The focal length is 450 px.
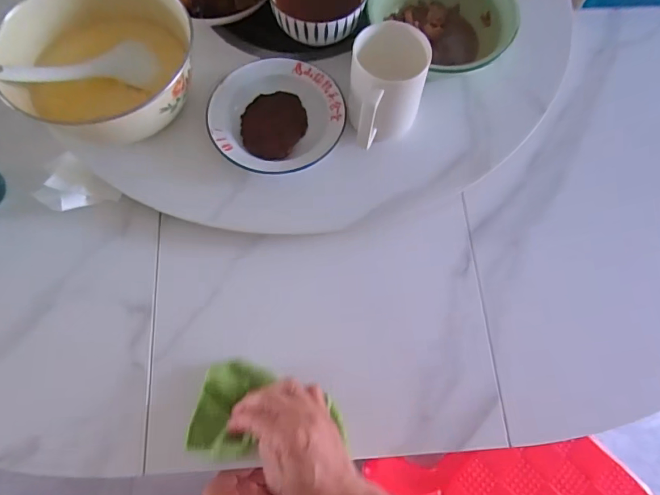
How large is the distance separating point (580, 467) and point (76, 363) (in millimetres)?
770

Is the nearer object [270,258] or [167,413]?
[167,413]

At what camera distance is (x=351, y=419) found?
0.47 m

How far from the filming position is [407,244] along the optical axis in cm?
50.0

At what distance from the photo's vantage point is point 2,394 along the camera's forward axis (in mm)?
452

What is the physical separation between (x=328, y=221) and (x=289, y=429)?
0.752ft

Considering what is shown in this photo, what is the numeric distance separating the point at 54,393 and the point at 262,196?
0.972 feet

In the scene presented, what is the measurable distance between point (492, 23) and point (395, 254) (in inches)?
12.90

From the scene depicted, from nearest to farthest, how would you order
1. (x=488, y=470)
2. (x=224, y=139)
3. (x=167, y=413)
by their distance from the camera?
1. (x=167, y=413)
2. (x=224, y=139)
3. (x=488, y=470)

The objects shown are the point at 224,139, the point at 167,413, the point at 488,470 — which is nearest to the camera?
the point at 167,413

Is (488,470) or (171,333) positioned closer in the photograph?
(171,333)

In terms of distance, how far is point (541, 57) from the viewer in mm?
577

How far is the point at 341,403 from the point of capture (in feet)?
1.55

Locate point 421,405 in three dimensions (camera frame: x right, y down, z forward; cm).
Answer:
(9.4, 16.2, 45.9)

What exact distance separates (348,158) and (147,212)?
240 millimetres

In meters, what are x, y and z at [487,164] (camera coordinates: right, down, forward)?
(0.182, -0.095, 0.514)

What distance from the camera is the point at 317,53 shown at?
0.60m

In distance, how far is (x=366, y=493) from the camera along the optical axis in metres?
0.38

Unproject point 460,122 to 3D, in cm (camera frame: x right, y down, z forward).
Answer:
(15.7, -15.0, 53.7)

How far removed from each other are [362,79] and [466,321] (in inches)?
10.91

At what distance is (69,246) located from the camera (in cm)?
50.4

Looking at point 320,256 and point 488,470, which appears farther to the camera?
point 488,470

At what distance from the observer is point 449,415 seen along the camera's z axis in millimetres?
457
